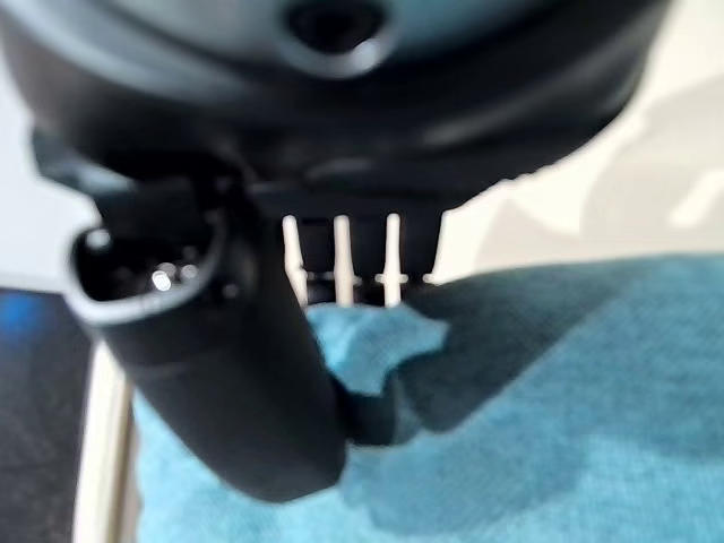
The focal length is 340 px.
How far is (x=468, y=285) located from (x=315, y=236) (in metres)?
0.059

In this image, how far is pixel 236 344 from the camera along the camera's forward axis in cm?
5.8

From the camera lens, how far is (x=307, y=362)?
0.234 ft

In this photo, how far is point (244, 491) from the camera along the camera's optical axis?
3.15 inches

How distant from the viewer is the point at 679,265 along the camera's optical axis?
0.292 ft

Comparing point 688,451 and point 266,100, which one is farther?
point 688,451

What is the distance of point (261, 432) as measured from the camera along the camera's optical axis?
0.070 meters

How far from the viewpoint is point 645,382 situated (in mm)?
80

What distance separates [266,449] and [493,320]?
0.066 metres

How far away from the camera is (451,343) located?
94 mm

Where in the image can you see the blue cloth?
(543,397)

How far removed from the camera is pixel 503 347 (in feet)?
0.298

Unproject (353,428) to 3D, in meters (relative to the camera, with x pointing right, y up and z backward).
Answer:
(-0.002, -0.040, -0.094)

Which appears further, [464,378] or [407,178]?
[464,378]

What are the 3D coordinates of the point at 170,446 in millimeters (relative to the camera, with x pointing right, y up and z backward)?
(-62, -53, -112)

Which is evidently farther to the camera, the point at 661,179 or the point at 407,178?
the point at 661,179

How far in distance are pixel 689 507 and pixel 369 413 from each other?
0.074 meters

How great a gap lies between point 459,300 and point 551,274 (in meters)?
0.026
